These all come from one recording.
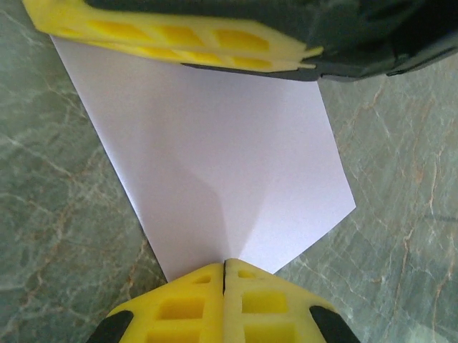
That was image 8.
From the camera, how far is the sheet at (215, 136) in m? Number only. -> 0.095
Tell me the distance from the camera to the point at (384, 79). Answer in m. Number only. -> 0.166
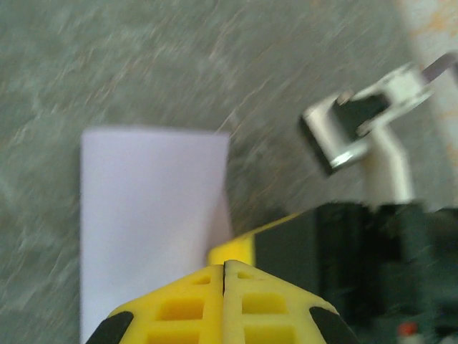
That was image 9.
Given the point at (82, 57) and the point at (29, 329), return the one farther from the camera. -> point at (82, 57)
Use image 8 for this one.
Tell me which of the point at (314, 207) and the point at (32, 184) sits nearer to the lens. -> point at (32, 184)
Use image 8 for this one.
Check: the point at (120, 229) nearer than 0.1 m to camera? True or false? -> true
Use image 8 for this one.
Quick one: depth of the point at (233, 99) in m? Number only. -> 0.100
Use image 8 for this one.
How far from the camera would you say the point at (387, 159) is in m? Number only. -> 0.165
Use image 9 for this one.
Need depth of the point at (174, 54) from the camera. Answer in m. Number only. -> 0.179
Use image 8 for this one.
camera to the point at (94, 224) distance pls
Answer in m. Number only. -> 0.073
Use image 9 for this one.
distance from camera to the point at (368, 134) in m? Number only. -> 0.144
